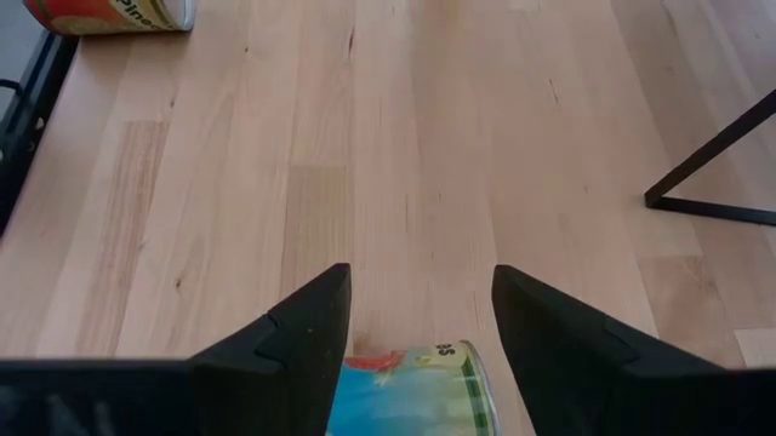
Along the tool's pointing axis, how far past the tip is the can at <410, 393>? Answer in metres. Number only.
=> 0.036
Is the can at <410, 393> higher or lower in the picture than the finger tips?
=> lower
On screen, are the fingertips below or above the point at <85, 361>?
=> above
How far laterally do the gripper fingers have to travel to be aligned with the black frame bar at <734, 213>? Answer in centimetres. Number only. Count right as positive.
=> 23.4
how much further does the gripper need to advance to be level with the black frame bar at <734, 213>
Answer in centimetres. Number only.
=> 16.4
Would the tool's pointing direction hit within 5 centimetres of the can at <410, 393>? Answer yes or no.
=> no
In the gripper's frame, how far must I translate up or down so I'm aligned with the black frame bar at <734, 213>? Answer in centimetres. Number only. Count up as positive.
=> -3.8
